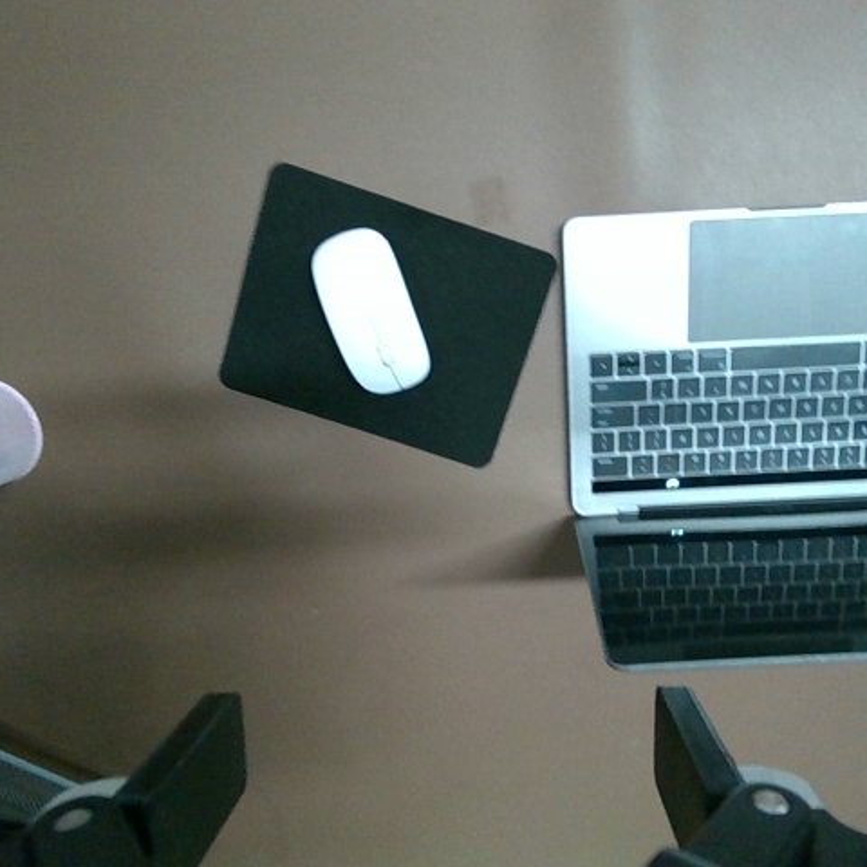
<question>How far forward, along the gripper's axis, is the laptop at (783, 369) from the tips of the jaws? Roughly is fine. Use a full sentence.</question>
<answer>The approach depth from the fingertips to the laptop at (783, 369) is about 13 in.</answer>
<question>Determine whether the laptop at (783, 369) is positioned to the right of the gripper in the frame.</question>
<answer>yes</answer>
